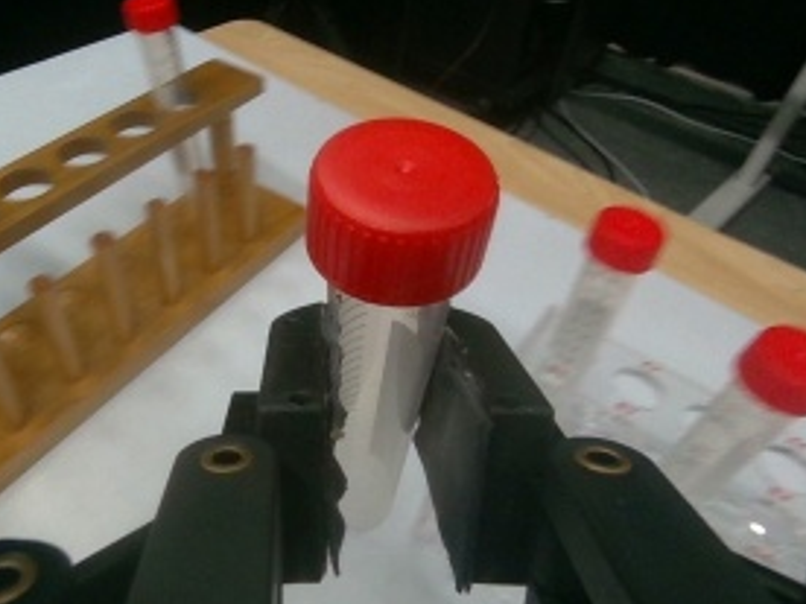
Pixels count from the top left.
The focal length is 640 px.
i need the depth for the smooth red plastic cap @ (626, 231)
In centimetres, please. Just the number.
18.3

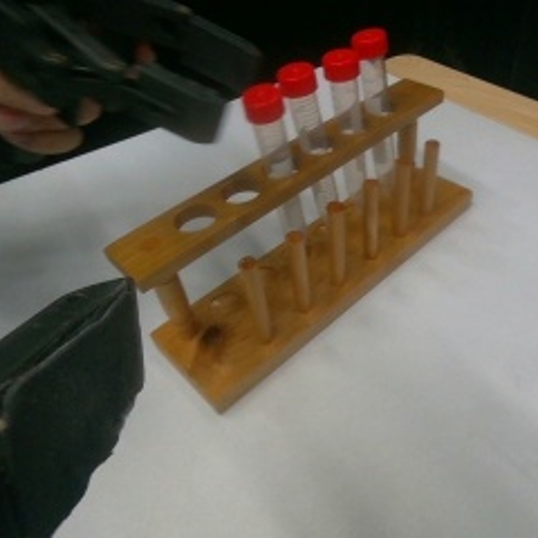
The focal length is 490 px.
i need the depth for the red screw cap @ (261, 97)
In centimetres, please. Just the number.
23.9

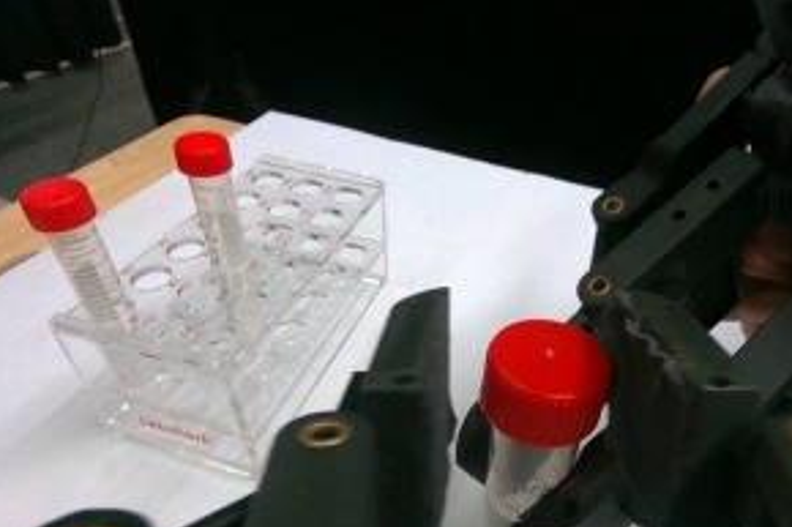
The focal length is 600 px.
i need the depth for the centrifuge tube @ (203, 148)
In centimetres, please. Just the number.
23.4

